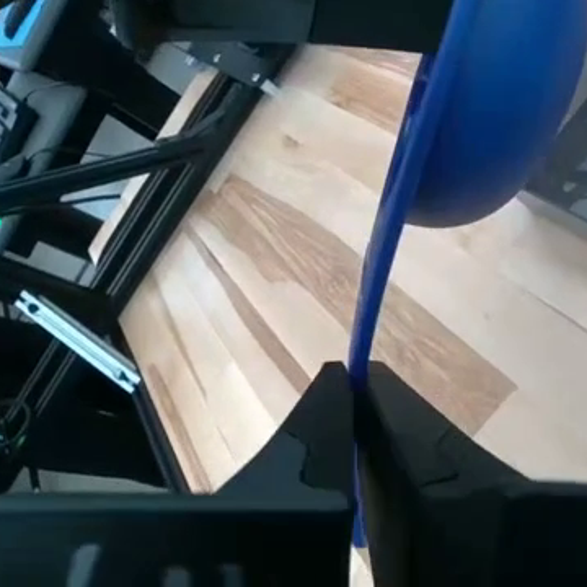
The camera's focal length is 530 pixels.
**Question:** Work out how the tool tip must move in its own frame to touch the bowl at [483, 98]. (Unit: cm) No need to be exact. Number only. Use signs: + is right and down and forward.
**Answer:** [2, -6, -1]

